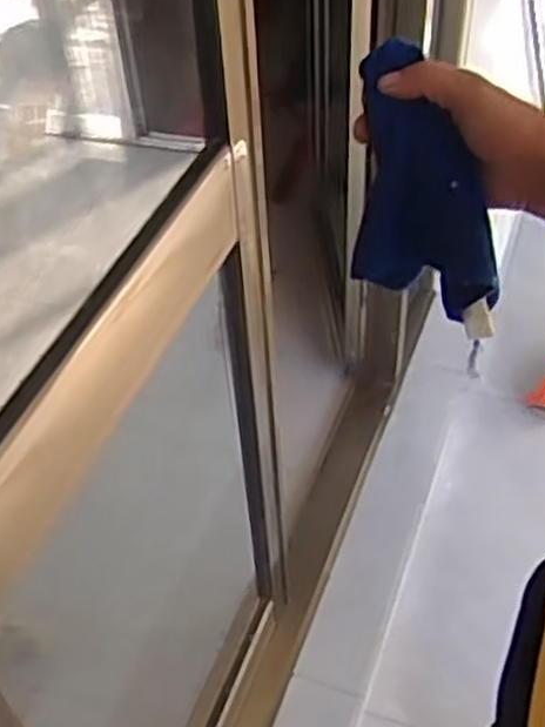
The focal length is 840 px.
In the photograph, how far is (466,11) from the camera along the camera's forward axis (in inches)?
67.84

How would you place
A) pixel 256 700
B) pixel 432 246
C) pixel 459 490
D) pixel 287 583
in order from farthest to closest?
pixel 459 490 > pixel 287 583 > pixel 256 700 > pixel 432 246

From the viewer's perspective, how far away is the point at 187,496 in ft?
5.185

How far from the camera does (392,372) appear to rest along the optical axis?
1.880 m

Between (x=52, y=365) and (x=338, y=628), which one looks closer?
(x=52, y=365)

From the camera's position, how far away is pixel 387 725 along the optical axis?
4.542 feet

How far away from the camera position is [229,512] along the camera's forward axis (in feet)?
5.193

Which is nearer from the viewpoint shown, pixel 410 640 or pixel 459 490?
pixel 410 640

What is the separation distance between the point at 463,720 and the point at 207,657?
0.455 meters

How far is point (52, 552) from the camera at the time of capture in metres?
1.493

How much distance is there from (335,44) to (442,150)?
1.718 meters

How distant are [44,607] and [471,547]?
844 mm

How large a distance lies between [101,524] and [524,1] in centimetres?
130.5

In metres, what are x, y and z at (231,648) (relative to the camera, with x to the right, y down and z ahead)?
(-0.071, 0.503, 1.441)

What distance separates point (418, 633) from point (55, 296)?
1.511 meters

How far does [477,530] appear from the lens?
5.626 ft

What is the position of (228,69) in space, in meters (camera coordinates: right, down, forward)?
(-0.042, -0.271, 0.816)

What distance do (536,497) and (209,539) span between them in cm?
69.9

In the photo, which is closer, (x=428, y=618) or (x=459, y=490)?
(x=428, y=618)

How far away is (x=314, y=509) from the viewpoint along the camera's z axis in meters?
1.670

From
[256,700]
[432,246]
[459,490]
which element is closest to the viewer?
[432,246]

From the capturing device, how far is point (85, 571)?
150.0cm

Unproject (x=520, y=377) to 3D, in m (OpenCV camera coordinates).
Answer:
(0.549, 0.035, 1.909)
